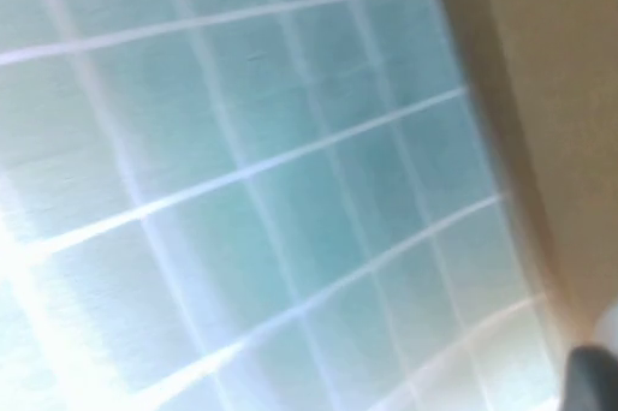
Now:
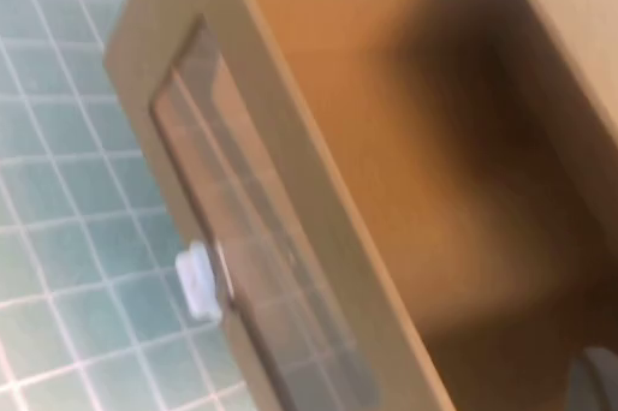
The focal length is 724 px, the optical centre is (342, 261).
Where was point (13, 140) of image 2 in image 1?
out of view
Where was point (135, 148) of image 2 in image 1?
out of view
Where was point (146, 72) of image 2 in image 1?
out of view
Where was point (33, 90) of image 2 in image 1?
out of view
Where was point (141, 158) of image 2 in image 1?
out of view
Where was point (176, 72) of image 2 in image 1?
out of view
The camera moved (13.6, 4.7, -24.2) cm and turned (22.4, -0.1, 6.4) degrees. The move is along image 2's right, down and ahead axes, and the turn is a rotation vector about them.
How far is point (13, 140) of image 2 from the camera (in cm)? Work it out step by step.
Match in image 1: out of view, so can't triangulate
Depth by eye ~ 49.5 cm
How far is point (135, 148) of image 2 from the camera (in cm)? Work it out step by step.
Match in image 1: out of view, so can't triangulate
Depth by eye ~ 56.2 cm
